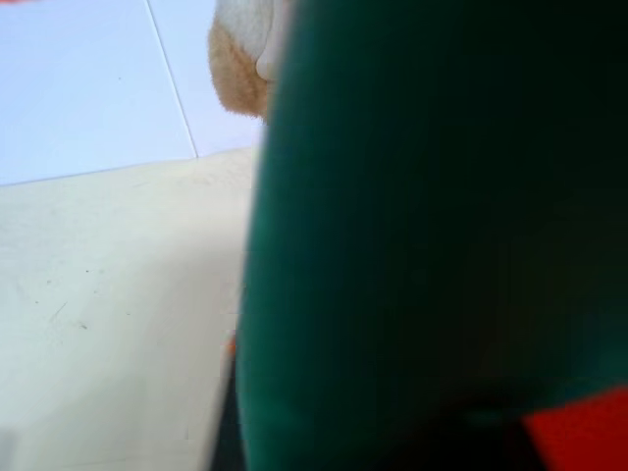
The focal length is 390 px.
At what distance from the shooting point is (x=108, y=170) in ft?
1.623

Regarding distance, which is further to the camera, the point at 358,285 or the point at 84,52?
the point at 84,52

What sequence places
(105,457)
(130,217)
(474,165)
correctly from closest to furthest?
(474,165), (105,457), (130,217)

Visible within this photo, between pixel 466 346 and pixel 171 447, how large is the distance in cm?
17.2

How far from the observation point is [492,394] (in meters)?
0.062

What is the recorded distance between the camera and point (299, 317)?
0.066 m

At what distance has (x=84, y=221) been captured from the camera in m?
0.404

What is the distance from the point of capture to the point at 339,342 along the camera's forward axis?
63 mm

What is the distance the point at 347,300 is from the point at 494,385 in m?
0.028

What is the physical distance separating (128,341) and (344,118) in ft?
0.767

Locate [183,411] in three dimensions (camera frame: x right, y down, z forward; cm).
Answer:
(-6.4, 9.0, 19.5)

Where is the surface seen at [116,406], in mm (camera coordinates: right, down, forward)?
(-103, 92, 204)

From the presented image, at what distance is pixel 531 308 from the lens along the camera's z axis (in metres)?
0.059

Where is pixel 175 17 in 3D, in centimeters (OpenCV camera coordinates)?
(-13.6, -22.3, 39.0)

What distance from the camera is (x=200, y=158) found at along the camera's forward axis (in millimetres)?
491

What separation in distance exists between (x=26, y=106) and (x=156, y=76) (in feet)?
0.510

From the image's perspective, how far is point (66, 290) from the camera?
0.979 ft

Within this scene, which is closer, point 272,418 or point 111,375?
point 272,418

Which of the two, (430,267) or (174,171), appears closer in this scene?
(430,267)

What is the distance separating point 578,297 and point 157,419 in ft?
0.651

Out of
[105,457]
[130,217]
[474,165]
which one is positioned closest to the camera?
[474,165]

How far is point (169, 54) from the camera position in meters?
0.410

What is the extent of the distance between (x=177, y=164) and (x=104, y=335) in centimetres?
28.6
